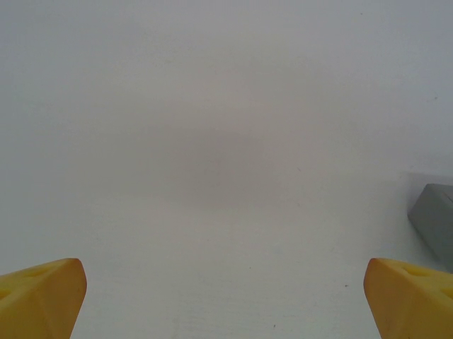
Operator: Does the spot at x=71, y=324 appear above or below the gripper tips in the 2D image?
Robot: In the 2D image, the spot at x=71, y=324 is below the gripper tips.
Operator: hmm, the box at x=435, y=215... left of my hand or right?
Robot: With respect to the fingers, the box at x=435, y=215 is located on the right.
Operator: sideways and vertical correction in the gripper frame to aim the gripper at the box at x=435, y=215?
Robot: In the end effector's frame, pointing the fingers straight at the box at x=435, y=215 calls for a shift of 180 mm right and 69 mm down.
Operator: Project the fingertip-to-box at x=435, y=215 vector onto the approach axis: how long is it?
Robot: The axial distance from the jaws to the box at x=435, y=215 is 131 mm.
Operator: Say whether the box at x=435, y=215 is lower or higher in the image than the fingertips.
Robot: In the image, the box at x=435, y=215 appears higher than the fingertips.
